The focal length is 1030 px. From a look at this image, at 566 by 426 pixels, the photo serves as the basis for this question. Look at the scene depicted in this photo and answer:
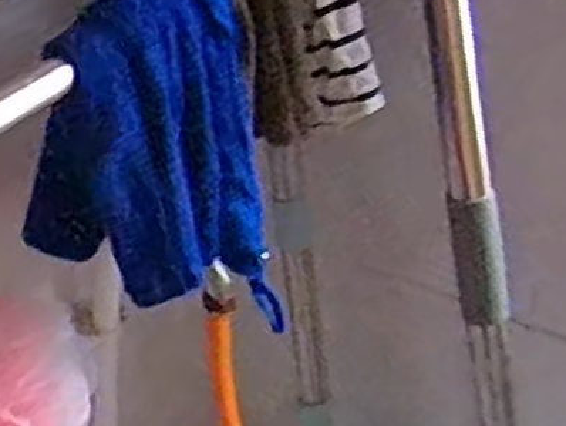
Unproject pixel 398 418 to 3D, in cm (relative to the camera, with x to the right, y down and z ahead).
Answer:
(9.6, 17.3, 90.2)

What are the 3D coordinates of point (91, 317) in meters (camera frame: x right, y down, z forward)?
(-0.151, 0.082, 0.807)

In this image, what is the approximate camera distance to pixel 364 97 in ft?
2.17

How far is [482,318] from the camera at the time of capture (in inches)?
25.72

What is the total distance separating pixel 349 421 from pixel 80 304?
26.2 centimetres

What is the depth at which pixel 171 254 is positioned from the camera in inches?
21.57

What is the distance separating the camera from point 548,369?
830mm

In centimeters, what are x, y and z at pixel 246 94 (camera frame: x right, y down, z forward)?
(-2.0, -6.5, 56.5)

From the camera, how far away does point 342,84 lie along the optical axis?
0.66 meters

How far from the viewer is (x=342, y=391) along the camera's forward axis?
2.958 feet

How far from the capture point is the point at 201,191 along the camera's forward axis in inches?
21.68

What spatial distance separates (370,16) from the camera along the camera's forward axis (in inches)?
25.81

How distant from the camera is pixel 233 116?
0.56 metres
